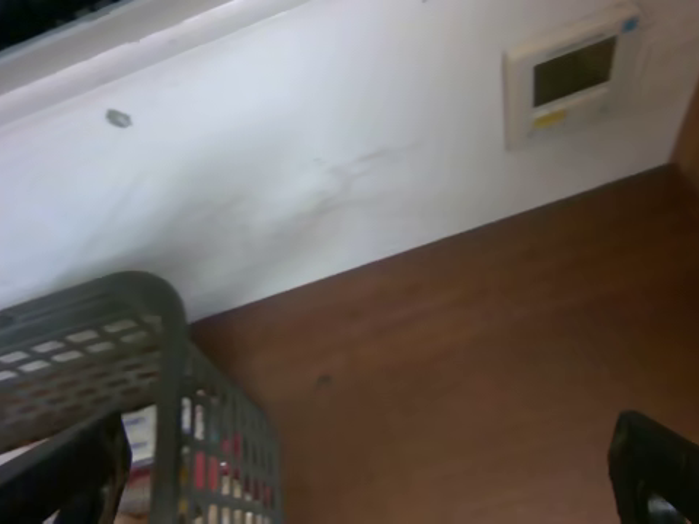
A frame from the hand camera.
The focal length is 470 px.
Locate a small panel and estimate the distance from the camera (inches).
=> x=567, y=70, 17 inches
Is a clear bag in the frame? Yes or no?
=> No
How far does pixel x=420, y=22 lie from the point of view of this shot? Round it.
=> 15 inches
